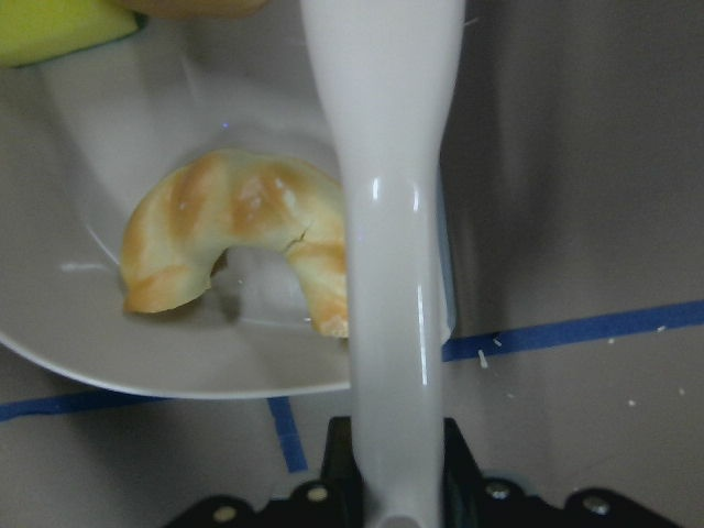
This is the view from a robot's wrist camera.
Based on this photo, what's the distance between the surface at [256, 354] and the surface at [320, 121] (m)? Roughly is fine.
approx 0.09 metres
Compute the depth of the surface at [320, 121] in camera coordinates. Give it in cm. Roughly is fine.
The depth is 19 centimetres.
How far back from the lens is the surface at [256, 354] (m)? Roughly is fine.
0.20 metres or so.
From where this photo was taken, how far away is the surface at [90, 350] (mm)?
The depth is 180 millimetres.
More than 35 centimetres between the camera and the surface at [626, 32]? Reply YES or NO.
NO
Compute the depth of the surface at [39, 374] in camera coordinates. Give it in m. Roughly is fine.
Around 0.25 metres.
